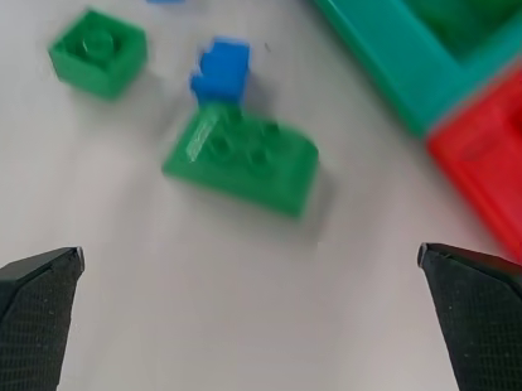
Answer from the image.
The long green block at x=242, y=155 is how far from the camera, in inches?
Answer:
7.9 inches.
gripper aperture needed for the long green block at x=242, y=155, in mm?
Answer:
33 millimeters.
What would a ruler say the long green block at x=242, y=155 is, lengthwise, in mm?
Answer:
59 millimeters.
